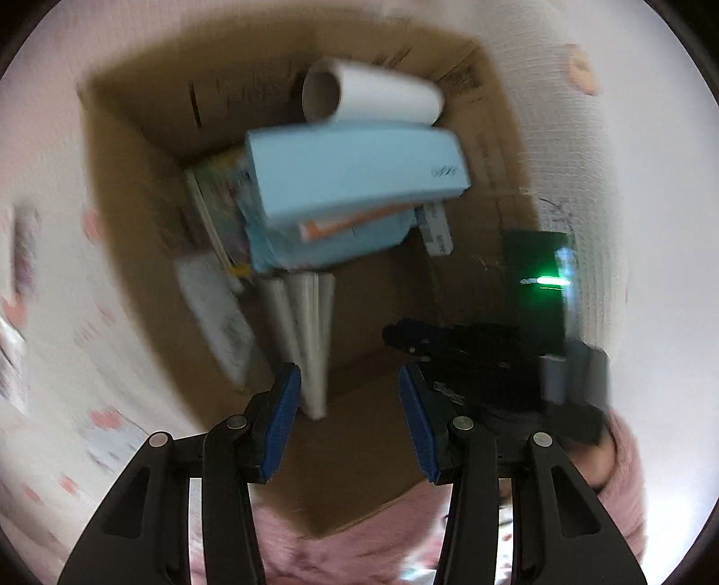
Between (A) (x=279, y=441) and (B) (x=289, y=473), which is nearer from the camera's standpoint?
(A) (x=279, y=441)

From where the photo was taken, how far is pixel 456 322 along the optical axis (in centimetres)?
27.7

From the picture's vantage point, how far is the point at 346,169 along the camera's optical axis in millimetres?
149

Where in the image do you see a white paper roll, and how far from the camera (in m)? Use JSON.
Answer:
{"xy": [372, 96], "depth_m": 0.133}

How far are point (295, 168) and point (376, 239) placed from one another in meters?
0.124

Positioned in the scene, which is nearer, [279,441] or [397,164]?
[279,441]

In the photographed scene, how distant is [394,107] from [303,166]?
7.7cm

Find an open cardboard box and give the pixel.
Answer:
[134,149]

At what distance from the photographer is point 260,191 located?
132 mm

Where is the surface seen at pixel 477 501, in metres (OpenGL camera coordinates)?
(0.028, -0.046, -0.046)

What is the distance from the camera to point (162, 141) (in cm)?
13.2

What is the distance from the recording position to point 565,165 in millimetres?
203

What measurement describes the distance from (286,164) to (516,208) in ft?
0.535

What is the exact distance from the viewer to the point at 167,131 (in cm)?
12.4

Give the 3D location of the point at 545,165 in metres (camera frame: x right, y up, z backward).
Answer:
(0.214, 0.151, -0.225)

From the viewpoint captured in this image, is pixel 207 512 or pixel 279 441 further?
pixel 279 441

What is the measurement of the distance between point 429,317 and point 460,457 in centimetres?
25.5

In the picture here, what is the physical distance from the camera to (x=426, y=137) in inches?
6.67

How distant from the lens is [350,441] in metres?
0.211
